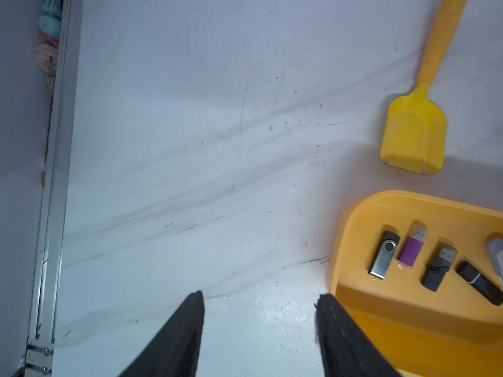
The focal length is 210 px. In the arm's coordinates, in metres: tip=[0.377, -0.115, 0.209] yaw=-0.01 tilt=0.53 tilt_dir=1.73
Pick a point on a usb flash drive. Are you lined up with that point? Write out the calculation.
Usb flash drive: pixel (413, 242)
Going straight down, the gripper lands at: (277, 234)
Gap right in the image ≈ 0.164 m
Gap up in the image ≈ -0.005 m
Image right, in the arm's axes = (cos(yaw), sin(yaw)) = (cos(-0.01), sin(-0.01)) = (1.000, -0.010)
Image up, in the arm's axes = (-sin(yaw), cos(yaw)) = (0.010, 1.000)
Move = gap right · image right + gap up · image up = 0.164 · (1.000, -0.010) + (-0.005) · (0.010, 1.000) = (0.164, -0.007) m
Goal = tip + move = (0.377, -0.115) + (0.164, -0.007) = (0.541, -0.122) m
Distance to move = √(0.164² + (-0.007)²) = 0.164 m
Lined up (within 0.02 m)? 0.164 ≥ 0.02, so no
